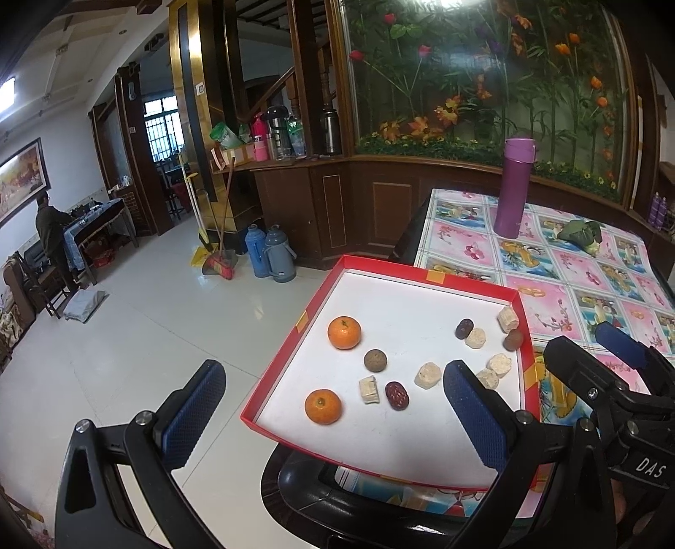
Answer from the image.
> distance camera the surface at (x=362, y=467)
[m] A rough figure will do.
That's 0.18 m.
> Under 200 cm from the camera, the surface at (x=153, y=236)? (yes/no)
no
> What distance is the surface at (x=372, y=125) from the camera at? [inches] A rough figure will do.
Its depth is about 52 in.
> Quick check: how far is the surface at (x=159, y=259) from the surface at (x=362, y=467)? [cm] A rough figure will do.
Approximately 294 cm.
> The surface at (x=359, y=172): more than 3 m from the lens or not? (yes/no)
no
